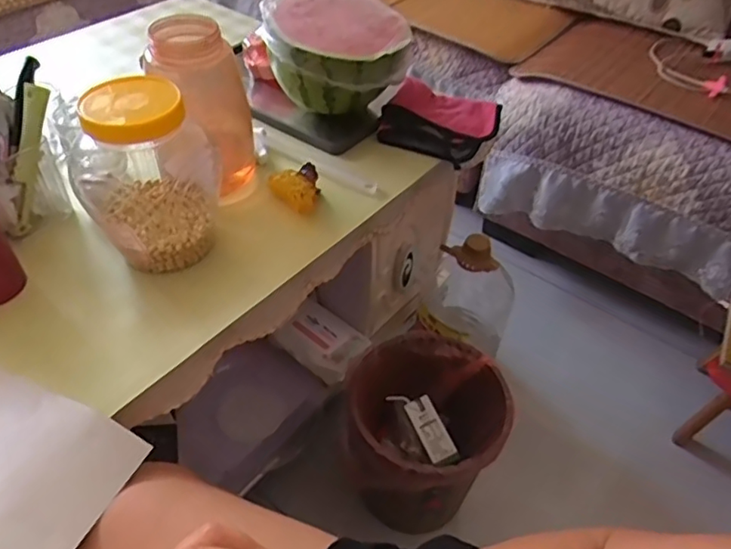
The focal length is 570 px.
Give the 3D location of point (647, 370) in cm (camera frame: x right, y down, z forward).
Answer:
(59.2, 20.1, 121.6)

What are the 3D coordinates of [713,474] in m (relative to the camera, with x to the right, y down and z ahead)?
(0.627, 0.361, 1.045)

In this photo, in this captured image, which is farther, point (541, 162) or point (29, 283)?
point (541, 162)

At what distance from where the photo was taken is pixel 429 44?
1256 mm

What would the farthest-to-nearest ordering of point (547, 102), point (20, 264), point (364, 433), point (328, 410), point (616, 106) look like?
point (547, 102), point (616, 106), point (328, 410), point (364, 433), point (20, 264)

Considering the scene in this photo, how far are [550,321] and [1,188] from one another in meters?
1.064

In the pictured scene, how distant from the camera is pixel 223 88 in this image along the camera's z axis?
70.0 cm

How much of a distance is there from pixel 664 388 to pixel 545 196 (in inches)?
18.53

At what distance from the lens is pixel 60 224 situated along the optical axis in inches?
27.08

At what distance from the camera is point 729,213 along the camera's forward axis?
99.5 cm

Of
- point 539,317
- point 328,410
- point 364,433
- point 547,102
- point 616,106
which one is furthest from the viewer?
point 539,317

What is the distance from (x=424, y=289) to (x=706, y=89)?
26.40 inches

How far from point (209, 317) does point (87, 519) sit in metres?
0.227

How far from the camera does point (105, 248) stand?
0.667 m

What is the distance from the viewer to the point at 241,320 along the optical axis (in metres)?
0.628

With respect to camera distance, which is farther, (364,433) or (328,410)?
(328,410)

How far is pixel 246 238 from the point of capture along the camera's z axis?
68.2 centimetres

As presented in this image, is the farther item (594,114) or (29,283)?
(594,114)

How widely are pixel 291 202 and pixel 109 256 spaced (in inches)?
8.80

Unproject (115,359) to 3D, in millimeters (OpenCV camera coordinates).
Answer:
(-260, 88, 582)

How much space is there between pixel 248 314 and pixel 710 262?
2.947 ft

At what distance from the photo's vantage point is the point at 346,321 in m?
0.998

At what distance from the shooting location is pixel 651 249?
1136mm
